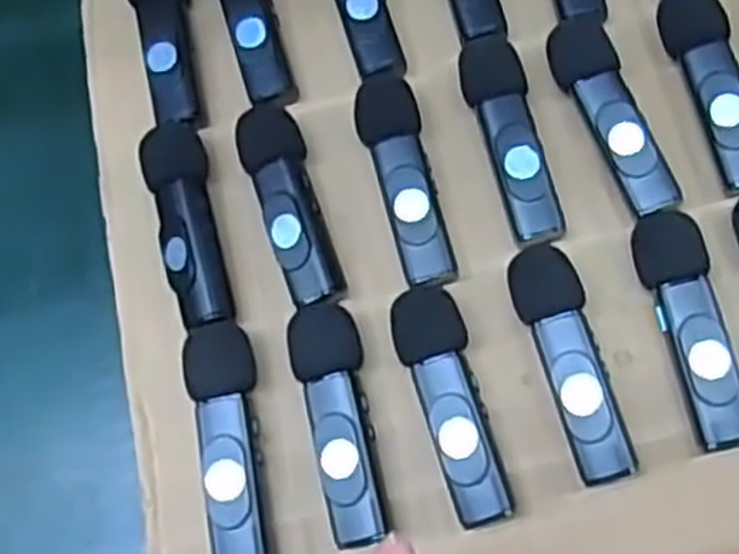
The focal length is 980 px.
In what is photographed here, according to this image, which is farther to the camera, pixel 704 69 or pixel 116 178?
pixel 116 178

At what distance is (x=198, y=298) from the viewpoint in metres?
0.286

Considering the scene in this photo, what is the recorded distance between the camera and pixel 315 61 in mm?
315

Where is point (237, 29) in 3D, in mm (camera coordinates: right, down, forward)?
(-42, -79, 304)

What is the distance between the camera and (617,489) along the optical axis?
269 mm

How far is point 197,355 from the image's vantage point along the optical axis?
11.15 inches

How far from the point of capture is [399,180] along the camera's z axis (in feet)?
0.931

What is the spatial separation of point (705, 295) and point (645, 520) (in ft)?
0.204

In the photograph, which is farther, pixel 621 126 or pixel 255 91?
pixel 255 91

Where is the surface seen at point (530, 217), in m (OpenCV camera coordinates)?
(0.047, -0.018, 0.281)

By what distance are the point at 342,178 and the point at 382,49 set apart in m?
0.043

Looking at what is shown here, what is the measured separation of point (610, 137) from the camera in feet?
0.913

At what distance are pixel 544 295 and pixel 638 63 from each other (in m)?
0.085

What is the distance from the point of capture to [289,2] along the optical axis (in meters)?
0.321

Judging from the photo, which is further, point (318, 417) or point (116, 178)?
point (116, 178)

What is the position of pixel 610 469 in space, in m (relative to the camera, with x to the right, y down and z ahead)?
(0.063, 0.050, 0.260)

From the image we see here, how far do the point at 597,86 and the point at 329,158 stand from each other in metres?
0.085

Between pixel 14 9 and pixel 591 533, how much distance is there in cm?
27.0

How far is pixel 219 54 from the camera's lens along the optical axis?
1.045ft

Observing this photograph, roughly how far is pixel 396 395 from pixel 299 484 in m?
0.037

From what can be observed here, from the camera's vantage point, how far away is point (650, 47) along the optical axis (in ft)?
0.979
